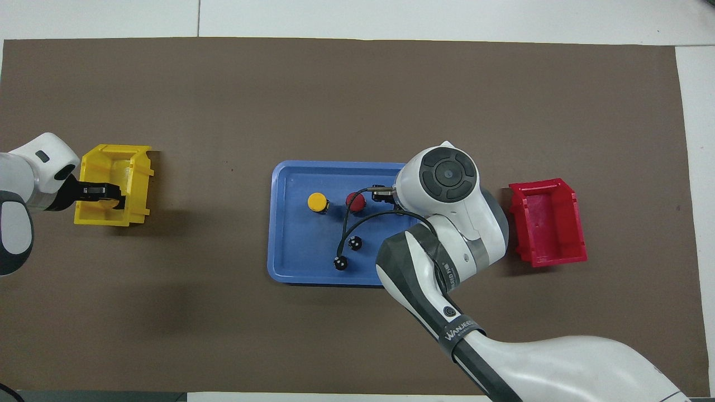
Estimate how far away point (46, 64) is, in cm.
90.5
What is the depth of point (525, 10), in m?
0.913
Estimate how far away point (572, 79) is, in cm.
88.6
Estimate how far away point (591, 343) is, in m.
0.363
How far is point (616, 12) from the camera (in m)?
0.912
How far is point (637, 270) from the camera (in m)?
0.841
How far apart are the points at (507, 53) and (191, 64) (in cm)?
73.6
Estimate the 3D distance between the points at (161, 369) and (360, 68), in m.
0.793
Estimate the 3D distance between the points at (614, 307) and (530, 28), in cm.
66.3
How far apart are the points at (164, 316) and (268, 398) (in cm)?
28.3
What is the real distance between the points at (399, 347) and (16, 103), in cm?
103.3
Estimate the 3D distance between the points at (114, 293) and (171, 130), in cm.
38.0
